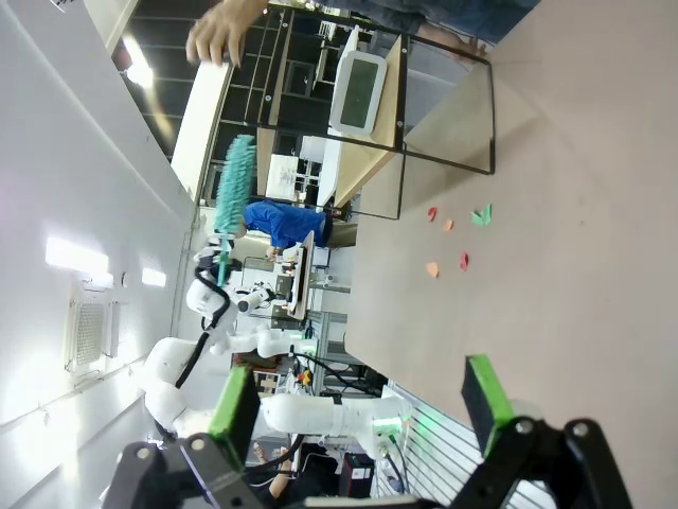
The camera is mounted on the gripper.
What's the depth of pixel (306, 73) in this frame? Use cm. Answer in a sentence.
Relative to the camera, pixel (306, 73) sits at a depth of 662 centimetres.

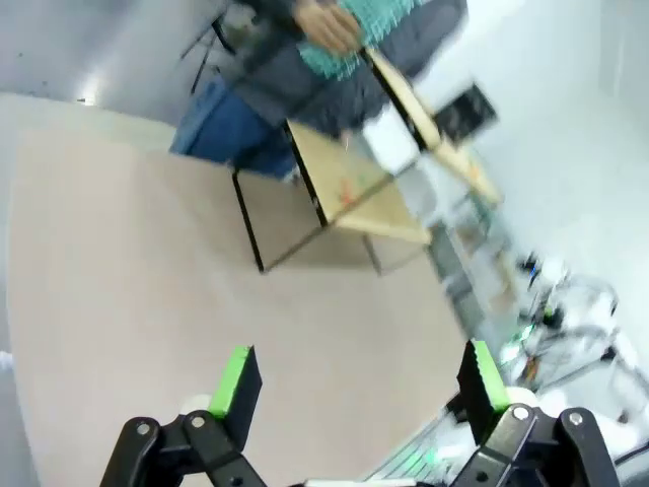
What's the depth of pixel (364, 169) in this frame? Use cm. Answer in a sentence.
Relative to the camera, pixel (364, 169) sits at a depth of 74 centimetres.

